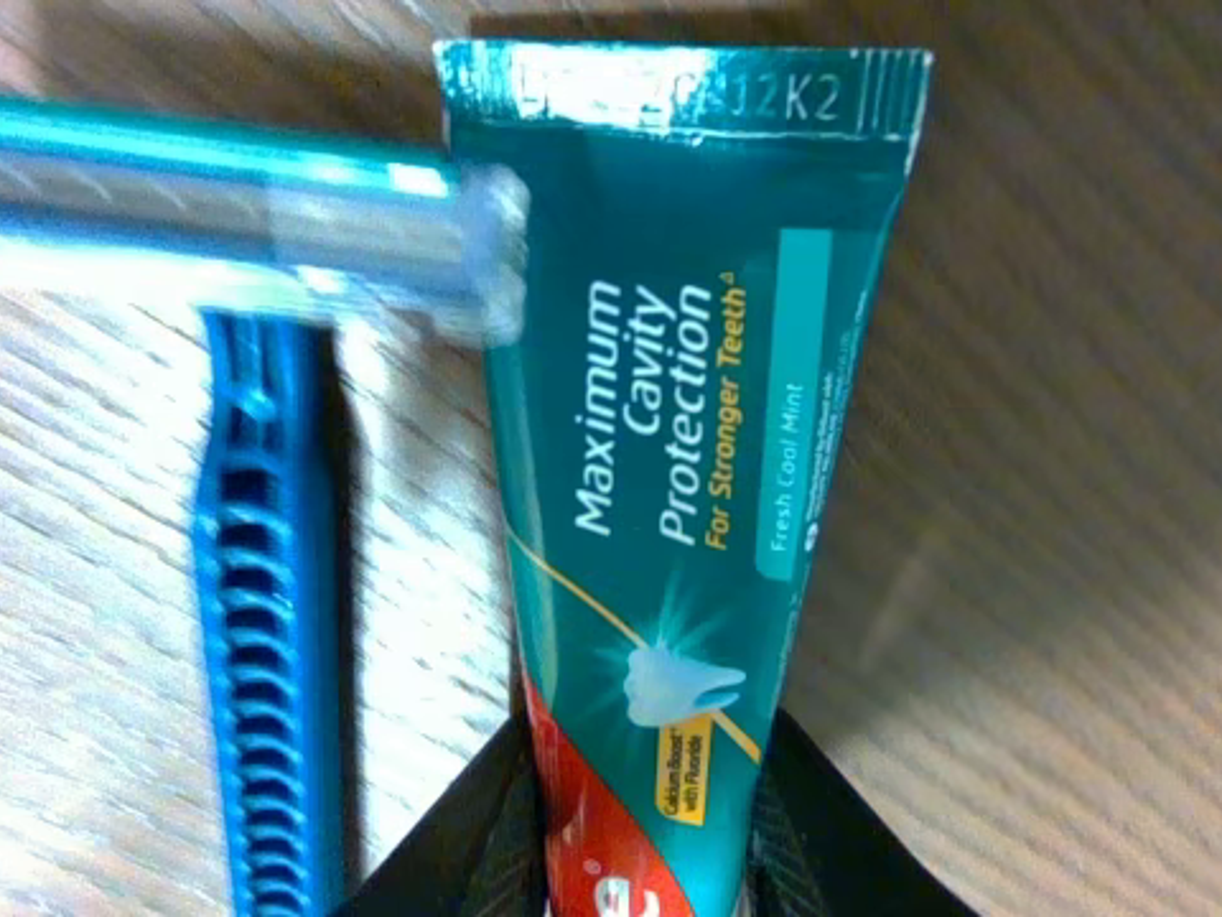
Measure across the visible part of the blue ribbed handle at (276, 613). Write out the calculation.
Real size ≈ 1.2 cm
Endpoints: (201, 615), (333, 612)
Size in pixels = √((333 - 201)² + (615 - 612)²) = 132 px
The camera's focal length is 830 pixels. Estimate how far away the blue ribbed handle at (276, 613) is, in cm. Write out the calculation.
Depth = focal length · real size / size in pixels = 830 · 1.2 / 132 = 7.5 cm
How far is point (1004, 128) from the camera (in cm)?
6.5
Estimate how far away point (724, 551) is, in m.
0.064
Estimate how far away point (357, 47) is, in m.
0.062
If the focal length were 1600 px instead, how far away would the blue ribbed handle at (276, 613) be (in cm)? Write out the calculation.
Depth = focal length · real size / size in pixels = 1600 · 1.2 / 132 = 14.5 cm
